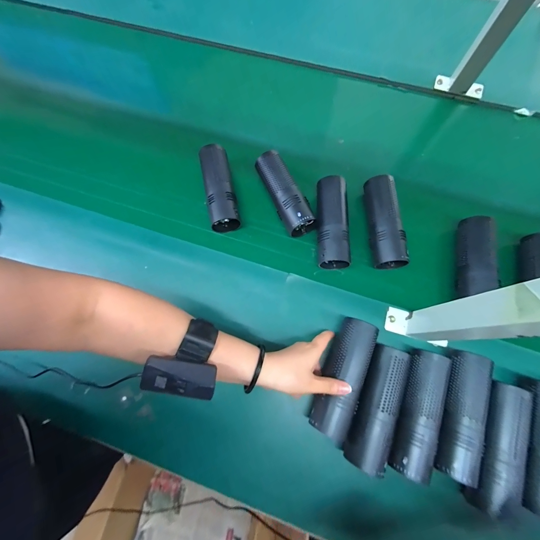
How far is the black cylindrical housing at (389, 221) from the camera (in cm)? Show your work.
Edge pixels: (379, 175), (392, 268)
Actual span ~ 16.7 cm
Span in pixels = sqrt((392 - 379)**2 + (268 - 175)**2) = 94 px
Focal length ~ 260 px
Depth = focal length * actual span / span in pixels = 260 * 16.7 / 94 = 46.2 cm
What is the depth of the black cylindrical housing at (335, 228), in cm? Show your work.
Edge pixels: (332, 175), (334, 269)
Actual span ~ 16.6 cm
Span in pixels = sqrt((334 - 332)**2 + (269 - 175)**2) = 94 px
Depth = focal length * actual span / span in pixels = 260 * 16.6 / 94 = 45.9 cm
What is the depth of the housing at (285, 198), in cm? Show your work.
Edge pixels: (264, 152), (305, 233)
Actual span ~ 16.9 cm
Span in pixels = sqrt((305 - 264)**2 + (233 - 152)**2) = 91 px
Depth = focal length * actual span / span in pixels = 260 * 16.9 / 91 = 48.3 cm
